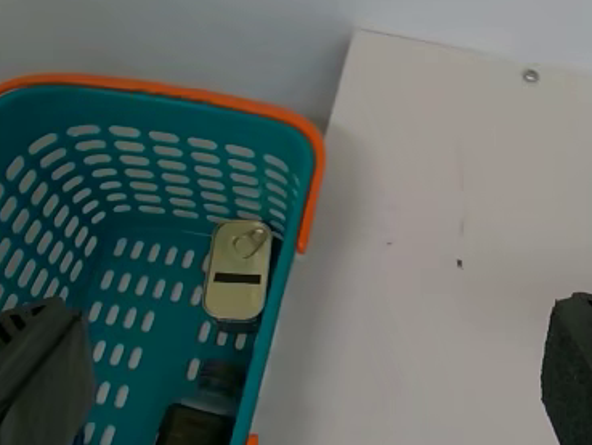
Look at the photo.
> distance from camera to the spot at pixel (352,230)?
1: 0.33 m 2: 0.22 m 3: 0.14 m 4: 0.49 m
4
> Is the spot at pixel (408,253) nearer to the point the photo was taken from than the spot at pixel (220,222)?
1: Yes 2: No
1
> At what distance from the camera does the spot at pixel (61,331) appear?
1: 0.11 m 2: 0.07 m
1
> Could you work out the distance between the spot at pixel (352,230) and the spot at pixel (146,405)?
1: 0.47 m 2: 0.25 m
2
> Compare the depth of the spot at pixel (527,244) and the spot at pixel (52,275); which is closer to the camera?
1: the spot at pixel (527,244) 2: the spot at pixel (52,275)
1
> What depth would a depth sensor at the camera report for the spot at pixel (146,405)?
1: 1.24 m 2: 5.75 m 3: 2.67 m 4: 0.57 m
4
